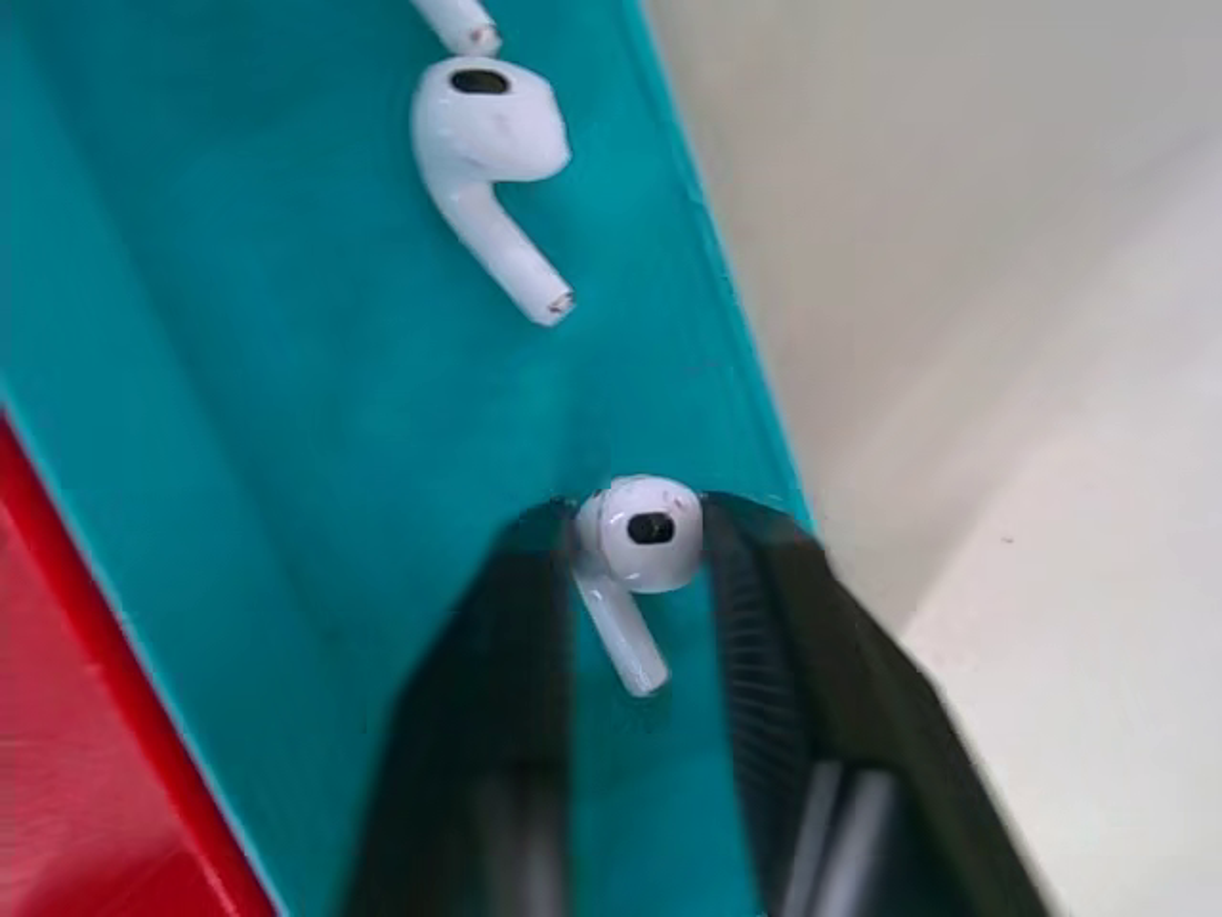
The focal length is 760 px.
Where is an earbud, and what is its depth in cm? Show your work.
Location: (485, 115)
Opposite edges: (490, 59), (493, 275)
Size in the image = sqrt((493 - 490)**2 + (275 - 59)**2) = 216 px
Real size ~ 2.7 cm
Depth = focal length * real size / size in the image = 760 * 2.7 / 216 = 9.5 cm
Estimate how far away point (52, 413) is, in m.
0.08
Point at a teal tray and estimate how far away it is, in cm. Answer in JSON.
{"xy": [287, 411], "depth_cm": 11.1}
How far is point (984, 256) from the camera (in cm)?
11.8
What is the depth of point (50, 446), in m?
0.07
